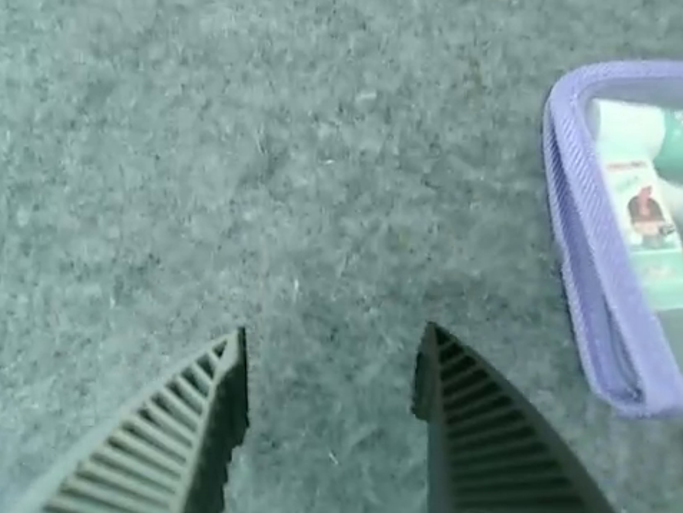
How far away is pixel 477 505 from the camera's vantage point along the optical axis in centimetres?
8.7

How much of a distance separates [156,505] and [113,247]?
123mm

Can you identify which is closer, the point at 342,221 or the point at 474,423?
the point at 474,423

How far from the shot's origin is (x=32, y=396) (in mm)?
174

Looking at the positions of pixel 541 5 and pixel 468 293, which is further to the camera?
pixel 541 5

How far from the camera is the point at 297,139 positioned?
0.709ft

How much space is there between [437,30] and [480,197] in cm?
7.0

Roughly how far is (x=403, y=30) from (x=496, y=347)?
12.1 centimetres

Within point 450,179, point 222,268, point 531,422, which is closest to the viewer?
point 531,422

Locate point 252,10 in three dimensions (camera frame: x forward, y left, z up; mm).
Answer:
(234, 33, 90)

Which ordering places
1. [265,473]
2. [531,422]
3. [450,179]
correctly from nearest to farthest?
[531,422] → [265,473] → [450,179]

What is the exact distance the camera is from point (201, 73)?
22.1cm

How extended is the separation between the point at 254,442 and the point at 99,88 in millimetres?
127

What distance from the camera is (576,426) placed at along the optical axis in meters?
0.19

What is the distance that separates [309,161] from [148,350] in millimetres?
80

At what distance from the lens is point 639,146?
214mm

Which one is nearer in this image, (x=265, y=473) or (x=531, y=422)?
(x=531, y=422)

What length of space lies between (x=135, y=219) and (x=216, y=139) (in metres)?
0.04

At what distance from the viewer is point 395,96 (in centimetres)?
22.8

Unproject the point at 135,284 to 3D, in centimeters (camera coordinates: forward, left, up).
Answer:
(19.0, 6.1, -0.8)

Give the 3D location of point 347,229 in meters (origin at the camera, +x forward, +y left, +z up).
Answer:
(0.206, -0.002, 0.008)

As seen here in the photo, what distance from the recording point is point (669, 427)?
0.20m

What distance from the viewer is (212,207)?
202 millimetres
